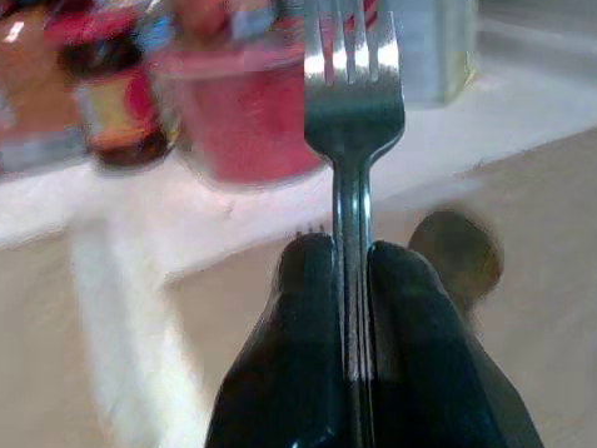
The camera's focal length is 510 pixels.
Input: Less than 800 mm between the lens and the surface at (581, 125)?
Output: yes
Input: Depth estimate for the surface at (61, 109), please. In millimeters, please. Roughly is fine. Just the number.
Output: 395
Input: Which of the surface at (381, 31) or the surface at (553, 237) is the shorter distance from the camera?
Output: surface at (381, 31)
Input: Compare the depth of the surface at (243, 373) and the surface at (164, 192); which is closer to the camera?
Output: surface at (243, 373)
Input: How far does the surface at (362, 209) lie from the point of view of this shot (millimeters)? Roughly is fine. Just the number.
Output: 108
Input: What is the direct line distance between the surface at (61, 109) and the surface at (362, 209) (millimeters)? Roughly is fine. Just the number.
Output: 358
